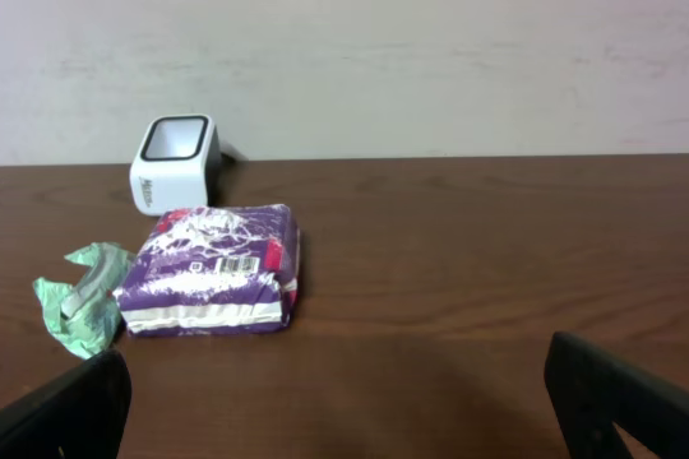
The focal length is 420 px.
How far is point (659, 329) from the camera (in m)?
0.31
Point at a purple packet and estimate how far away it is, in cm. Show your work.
Position in the image: (209, 282)
Edges: (128, 272), (297, 268)
Size in pixels = sqrt((297 - 128)**2 + (272 - 268)**2) = 169 px
Real size ~ 12.9 cm
Distance from the camera = focal length * real size / size in pixels = 420 * 12.9 / 169 = 32.1 cm
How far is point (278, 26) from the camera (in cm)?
52.7
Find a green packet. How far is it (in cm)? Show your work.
Position in the image: (79, 307)
Edges: (34, 287), (116, 305)
Size in pixels = sqrt((116 - 34)**2 + (305 - 287)**2) = 84 px
Real size ~ 6.5 cm
Distance from the camera = focal length * real size / size in pixels = 420 * 6.5 / 84 = 32.5 cm
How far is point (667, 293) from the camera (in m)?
0.34
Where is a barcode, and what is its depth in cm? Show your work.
Position in the image: (235, 265)
Edges: (217, 265), (258, 265)
Size in pixels = 258 - 217 = 41 px
Real size ~ 3.1 cm
Distance from the camera = focal length * real size / size in pixels = 420 * 3.1 / 41 = 31.8 cm
